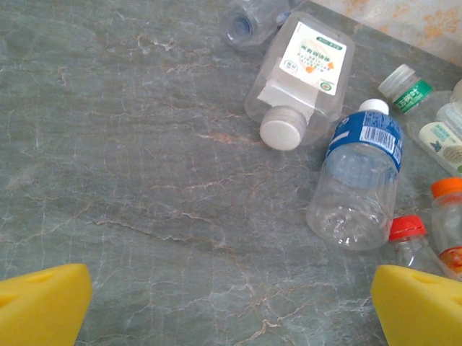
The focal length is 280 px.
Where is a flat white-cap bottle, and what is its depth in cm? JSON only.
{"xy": [303, 79], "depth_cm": 26.6}
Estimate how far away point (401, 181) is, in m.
0.317
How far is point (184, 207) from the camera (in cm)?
23.1
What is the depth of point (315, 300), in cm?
22.8
